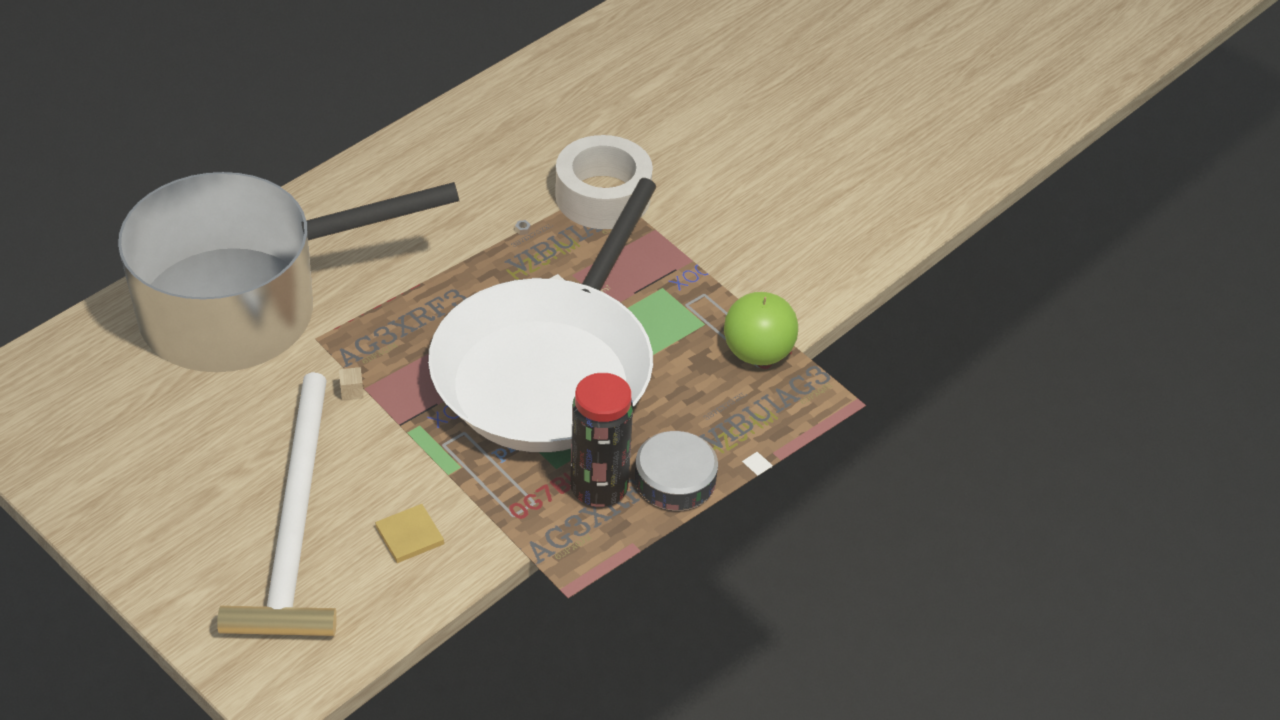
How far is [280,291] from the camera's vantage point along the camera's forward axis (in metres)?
2.02

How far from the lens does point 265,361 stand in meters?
2.08

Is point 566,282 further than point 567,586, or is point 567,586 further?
point 566,282

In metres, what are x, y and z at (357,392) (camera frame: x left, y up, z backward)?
(0.303, -0.035, -2.041)

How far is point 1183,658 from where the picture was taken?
2.76 m

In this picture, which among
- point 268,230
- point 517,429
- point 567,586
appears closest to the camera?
point 567,586

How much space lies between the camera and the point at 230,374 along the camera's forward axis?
6.775ft

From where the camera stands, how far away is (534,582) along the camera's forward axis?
2807 millimetres

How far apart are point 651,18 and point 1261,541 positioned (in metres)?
1.25

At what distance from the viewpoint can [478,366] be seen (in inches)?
81.95

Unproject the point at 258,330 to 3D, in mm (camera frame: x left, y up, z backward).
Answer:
(409, 32, -2039)

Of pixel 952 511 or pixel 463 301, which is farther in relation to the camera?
pixel 952 511

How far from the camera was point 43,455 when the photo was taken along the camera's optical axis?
1.98m

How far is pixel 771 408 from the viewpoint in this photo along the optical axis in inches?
81.23

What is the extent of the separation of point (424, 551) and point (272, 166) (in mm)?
1655

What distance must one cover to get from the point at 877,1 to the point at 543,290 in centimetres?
75.0

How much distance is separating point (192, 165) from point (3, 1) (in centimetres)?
63.9
